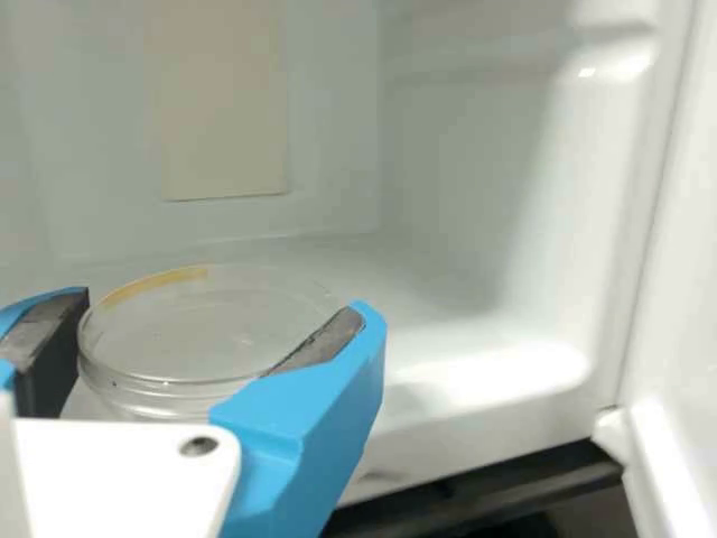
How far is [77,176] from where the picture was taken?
14.58 inches

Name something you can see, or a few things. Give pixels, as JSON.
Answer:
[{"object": "petri dish", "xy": [214, 308]}]

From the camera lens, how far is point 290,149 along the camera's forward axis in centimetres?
40.6

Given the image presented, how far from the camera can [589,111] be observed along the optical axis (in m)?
0.21

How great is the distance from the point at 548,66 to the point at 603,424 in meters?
0.16

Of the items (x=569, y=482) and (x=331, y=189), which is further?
(x=331, y=189)

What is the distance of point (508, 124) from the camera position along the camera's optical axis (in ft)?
0.86

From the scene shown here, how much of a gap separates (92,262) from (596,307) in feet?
1.15

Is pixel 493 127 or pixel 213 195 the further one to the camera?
pixel 213 195

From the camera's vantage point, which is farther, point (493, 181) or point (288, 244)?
point (288, 244)

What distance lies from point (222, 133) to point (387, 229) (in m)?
0.16

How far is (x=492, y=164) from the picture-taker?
280 millimetres

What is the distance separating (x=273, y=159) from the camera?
1.328ft

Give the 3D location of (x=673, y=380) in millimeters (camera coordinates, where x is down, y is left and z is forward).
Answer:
(44, -124, 199)

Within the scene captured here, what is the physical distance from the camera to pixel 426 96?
13.74 inches

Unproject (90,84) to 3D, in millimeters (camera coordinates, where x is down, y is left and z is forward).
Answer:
(-128, 187, 354)

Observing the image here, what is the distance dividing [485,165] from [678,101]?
11.3 centimetres

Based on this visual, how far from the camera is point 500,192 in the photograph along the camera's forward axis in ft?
0.90
